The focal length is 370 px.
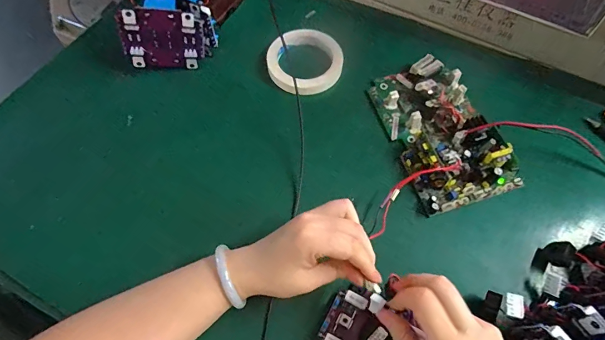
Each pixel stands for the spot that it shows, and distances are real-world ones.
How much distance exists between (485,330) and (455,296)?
0.034 m

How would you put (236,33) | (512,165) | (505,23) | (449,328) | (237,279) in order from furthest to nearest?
(236,33) → (505,23) → (512,165) → (237,279) → (449,328)

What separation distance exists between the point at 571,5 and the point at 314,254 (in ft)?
1.388

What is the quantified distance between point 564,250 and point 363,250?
0.223 m

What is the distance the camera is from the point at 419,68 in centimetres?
48.3

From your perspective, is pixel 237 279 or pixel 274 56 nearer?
pixel 237 279

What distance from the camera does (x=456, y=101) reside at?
1.582ft

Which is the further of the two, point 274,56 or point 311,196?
point 274,56

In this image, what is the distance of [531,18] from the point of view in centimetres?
46.4

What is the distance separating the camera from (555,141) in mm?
469

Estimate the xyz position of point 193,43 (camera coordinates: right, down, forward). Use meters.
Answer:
(-0.145, -0.169, 0.492)

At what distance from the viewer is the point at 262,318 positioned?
0.373 meters

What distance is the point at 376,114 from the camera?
0.481 meters

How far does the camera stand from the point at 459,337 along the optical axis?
27.2cm

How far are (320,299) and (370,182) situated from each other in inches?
5.78

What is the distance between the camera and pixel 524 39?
0.483 meters

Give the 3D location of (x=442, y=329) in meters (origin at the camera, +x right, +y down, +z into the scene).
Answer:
(0.105, 0.120, 0.277)

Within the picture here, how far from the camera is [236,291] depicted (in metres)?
0.338

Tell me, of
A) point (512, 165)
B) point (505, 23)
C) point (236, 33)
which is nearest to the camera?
point (512, 165)

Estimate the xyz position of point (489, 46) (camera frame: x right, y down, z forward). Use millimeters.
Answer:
(259, -171, 512)

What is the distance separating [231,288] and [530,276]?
0.312 metres

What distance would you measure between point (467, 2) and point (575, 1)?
118 mm

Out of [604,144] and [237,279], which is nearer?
[237,279]
